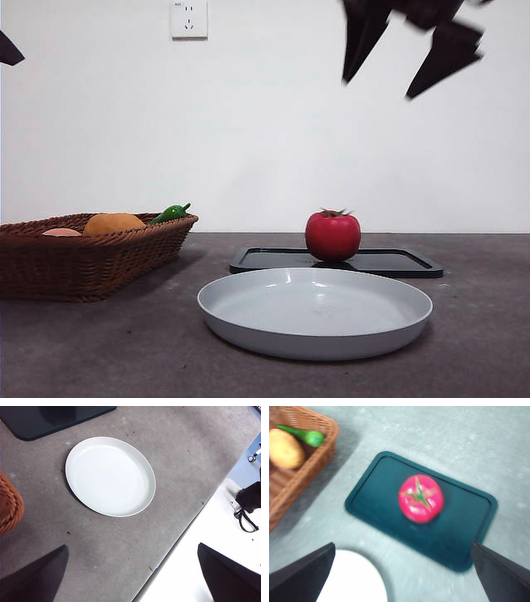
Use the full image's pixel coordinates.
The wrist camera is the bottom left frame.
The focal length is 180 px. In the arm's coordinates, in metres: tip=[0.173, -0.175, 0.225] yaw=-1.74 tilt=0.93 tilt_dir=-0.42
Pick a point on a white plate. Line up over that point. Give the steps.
White plate: pixel (110, 475)
Spot straight below the gripper: (93, 587)
Offset right in the image ≈ 0.010 m
Offset up in the image ≈ 0.212 m
Image right, in the arm's axes = (cos(yaw), sin(yaw)) = (cos(-1.74), sin(-1.74)) = (-0.168, -0.986)
Image up, in the arm's axes = (-sin(yaw), cos(yaw)) = (0.986, -0.168)
Move = offset right · image right + offset up · image up = 0.010 · (-0.168, -0.986) + 0.212 · (0.986, -0.168) = (0.207, -0.045) m
Goal = tip + move = (0.173, -0.175) + (0.207, -0.045) = (0.380, -0.220) m
Distance to move = √(0.207² + (-0.045)²) = 0.212 m
Lined up before moving (within 0.02 m)? 0.212 ≥ 0.02, so no
